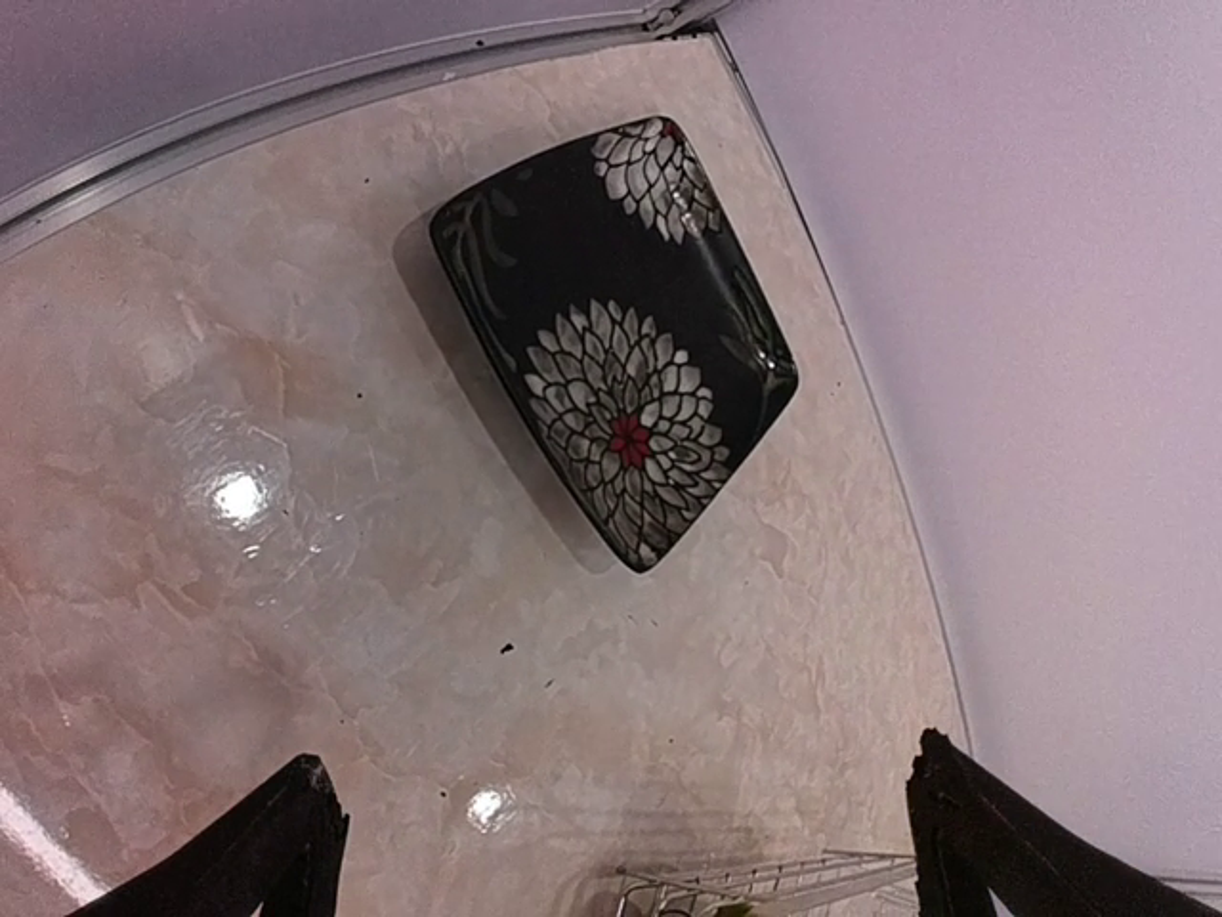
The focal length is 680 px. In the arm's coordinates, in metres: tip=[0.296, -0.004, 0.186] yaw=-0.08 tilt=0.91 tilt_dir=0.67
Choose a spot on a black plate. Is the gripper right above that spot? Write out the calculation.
Black plate: at (596, 262)
Where the gripper would land: (288, 642)
Offset right in the picture ≈ 0.144 m
Offset up in the picture ≈ 0.176 m
Picture right, in the arm's axes = (cos(yaw), sin(yaw)) = (cos(-0.08), sin(-0.08)) = (0.997, -0.080)
Picture up, in the arm's axes = (-sin(yaw), cos(yaw)) = (0.080, 0.997)
Move = offset right × picture right + offset up × picture up = 0.144 × (0.997, -0.080) + 0.176 × (0.080, 0.997) = (0.158, 0.164) m
Target = tip + move = (0.296, -0.004) + (0.158, 0.164) = (0.454, 0.160) m
Distance to move = √(0.158² + 0.164²) = 0.228 m
Lined up (within 0.02 m)? 0.228 ≥ 0.02, so no
